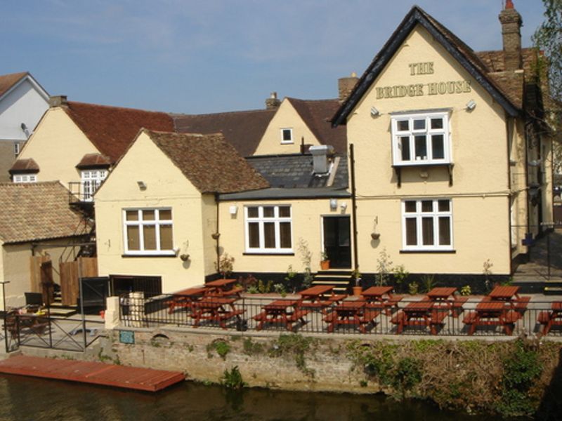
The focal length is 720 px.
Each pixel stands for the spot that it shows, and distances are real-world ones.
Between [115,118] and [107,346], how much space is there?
2012 cm

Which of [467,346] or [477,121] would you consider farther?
[477,121]

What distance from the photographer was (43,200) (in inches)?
1206

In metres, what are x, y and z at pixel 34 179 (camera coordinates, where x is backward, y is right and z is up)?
(-36.06, -12.32, 1.52)

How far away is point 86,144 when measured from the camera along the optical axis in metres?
34.7

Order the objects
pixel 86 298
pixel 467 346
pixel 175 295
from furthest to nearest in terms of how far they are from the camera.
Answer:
1. pixel 86 298
2. pixel 175 295
3. pixel 467 346

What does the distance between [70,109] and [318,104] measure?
18873 mm

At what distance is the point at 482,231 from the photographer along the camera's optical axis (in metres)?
22.9

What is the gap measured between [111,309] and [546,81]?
59.9ft

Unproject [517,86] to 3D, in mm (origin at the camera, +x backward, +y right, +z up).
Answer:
(-23547, 7700, 4039)

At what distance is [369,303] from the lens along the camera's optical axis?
19.5 metres

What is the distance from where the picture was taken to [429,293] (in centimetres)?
1952

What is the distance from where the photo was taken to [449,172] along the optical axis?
23.2 m

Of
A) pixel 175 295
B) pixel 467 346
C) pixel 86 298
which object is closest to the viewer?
pixel 467 346

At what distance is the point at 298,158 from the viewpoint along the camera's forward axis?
30344 millimetres

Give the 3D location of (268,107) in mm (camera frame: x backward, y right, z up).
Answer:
(-56438, -960, 8090)

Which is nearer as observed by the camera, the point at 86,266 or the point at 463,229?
the point at 463,229

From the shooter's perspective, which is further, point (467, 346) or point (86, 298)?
point (86, 298)

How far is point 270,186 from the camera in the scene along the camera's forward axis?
97.5 ft

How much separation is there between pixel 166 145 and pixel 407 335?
1285 cm

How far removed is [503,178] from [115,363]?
13.0 metres

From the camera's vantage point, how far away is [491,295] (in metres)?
18.4

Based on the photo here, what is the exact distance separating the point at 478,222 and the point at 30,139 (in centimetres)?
2329
